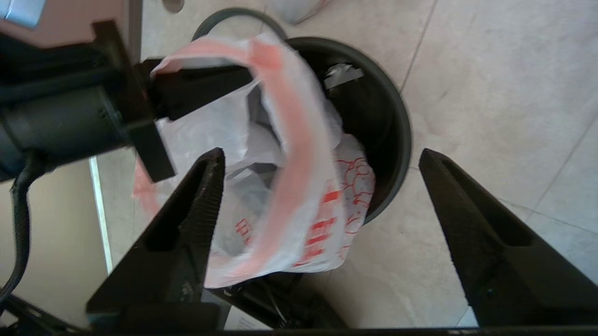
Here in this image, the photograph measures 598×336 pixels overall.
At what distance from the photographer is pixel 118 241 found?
0.980 metres

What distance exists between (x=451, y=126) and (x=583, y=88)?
0.680 feet

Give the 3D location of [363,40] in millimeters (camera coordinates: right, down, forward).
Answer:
(124, -246, 582)

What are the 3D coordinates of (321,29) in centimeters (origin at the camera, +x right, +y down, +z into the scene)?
(4.6, -28.0, 61.0)

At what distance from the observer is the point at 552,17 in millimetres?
489

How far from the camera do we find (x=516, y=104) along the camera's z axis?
532 millimetres

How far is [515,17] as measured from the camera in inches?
19.71

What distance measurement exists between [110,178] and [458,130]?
0.941 m

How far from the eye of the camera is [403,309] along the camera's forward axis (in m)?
0.723

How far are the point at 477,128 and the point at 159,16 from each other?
0.739 meters

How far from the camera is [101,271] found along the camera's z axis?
109.1 cm

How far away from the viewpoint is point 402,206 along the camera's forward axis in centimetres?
66.8

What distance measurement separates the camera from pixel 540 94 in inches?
20.42

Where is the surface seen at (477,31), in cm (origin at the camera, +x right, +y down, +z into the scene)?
(31.2, -23.6, 52.1)

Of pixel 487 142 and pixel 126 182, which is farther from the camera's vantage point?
pixel 126 182

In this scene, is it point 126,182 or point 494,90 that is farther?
point 126,182

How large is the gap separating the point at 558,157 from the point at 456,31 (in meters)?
0.295

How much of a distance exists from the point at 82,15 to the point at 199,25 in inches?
8.83

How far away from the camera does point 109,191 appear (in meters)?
0.921

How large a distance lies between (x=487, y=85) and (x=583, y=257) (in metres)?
0.389
